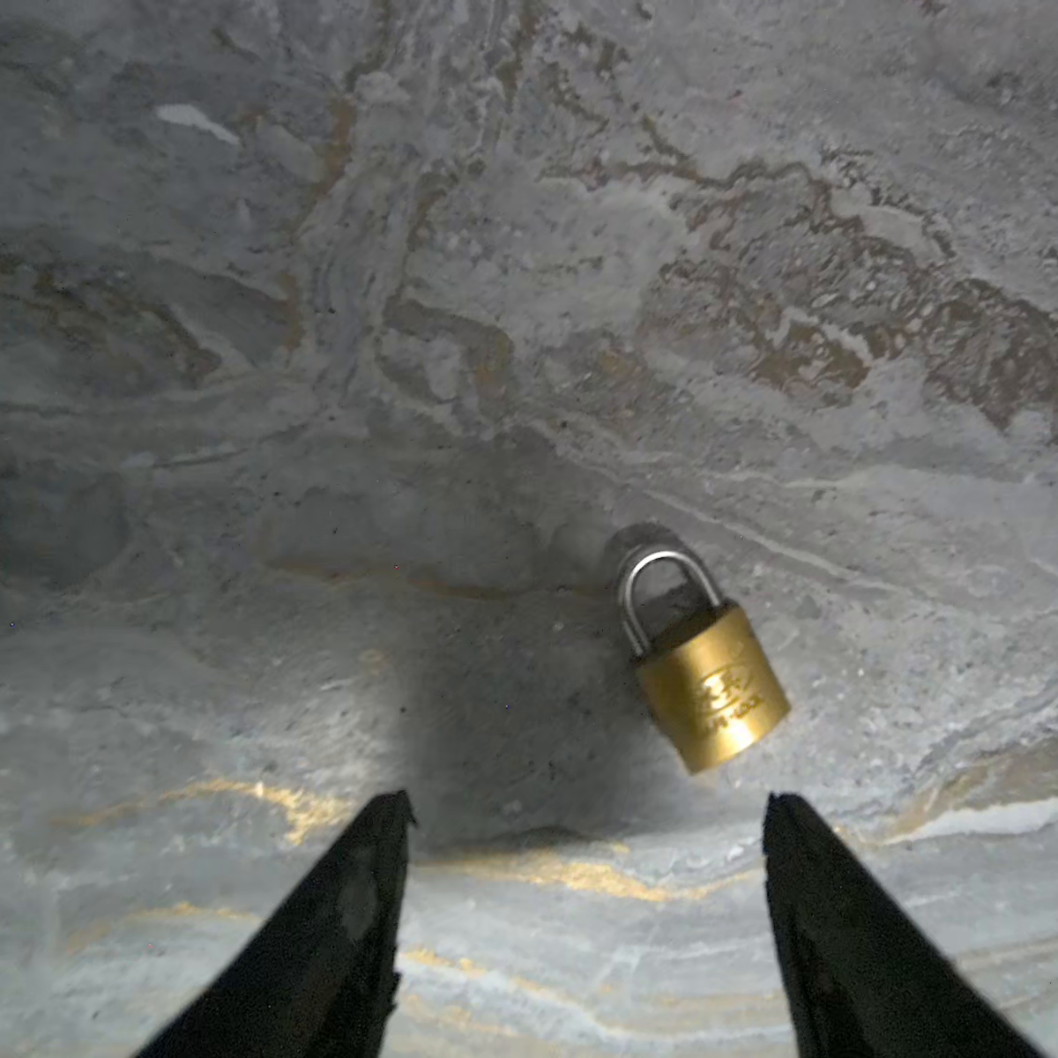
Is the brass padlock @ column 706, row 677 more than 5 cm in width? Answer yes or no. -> No.
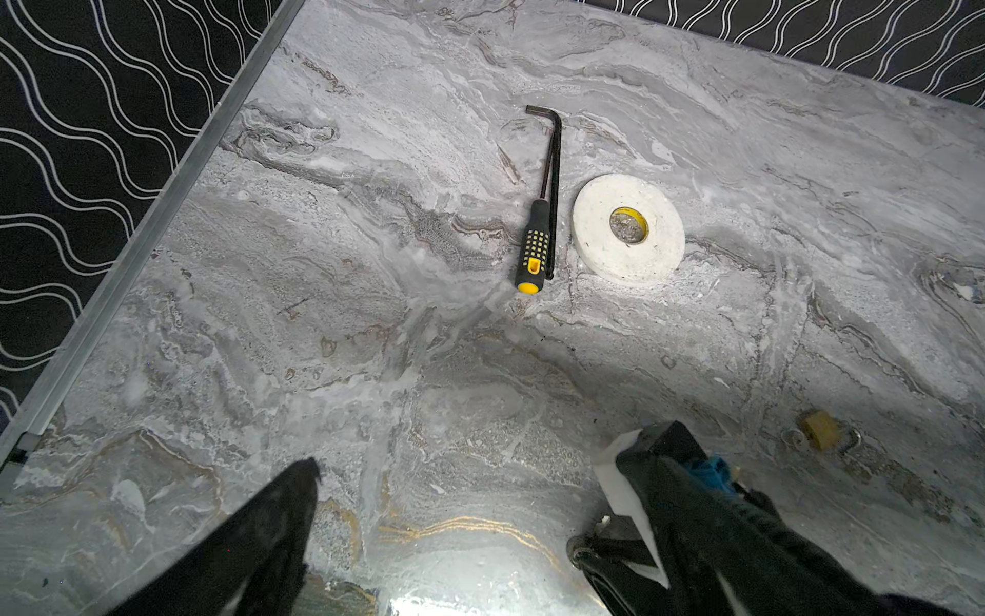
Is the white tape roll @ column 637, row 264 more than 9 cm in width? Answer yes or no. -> Yes.
